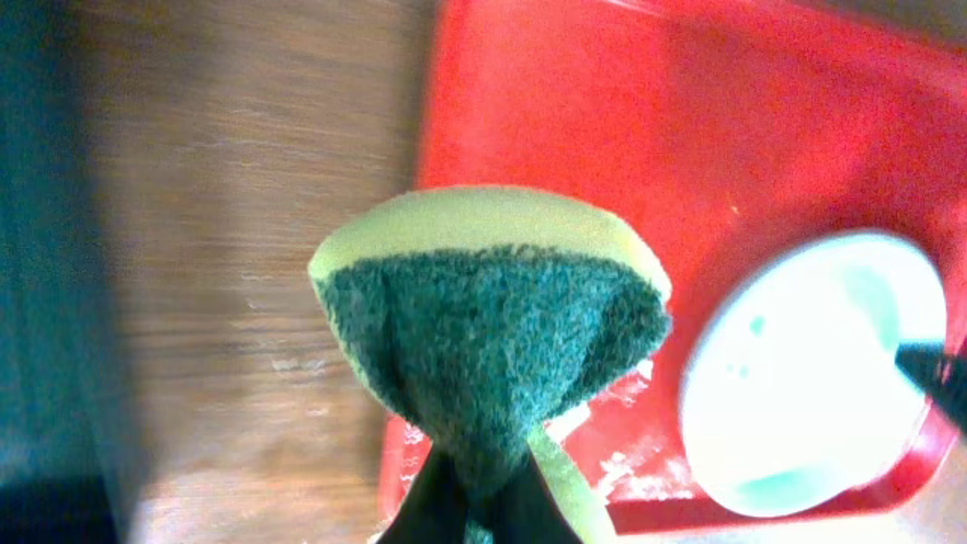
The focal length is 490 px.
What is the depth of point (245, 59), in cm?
18.6
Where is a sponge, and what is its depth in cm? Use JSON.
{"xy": [491, 349], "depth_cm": 7.2}
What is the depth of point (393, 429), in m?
0.25
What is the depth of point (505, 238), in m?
0.07
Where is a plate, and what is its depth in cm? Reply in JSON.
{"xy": [818, 380], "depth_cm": 31.2}
